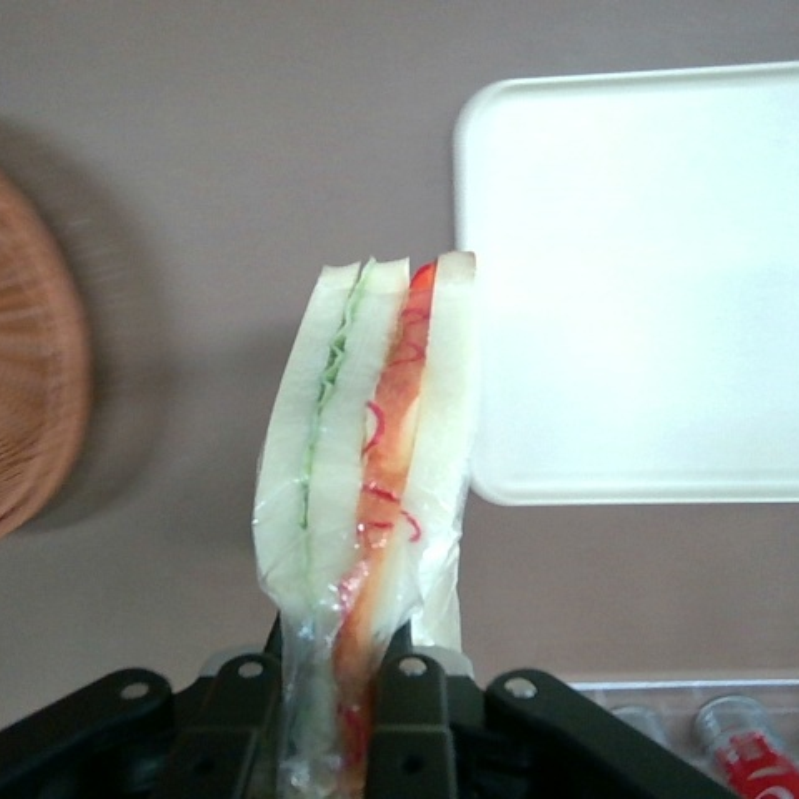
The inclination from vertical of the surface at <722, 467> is 89°.
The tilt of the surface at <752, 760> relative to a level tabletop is 84°.
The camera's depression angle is 74°.
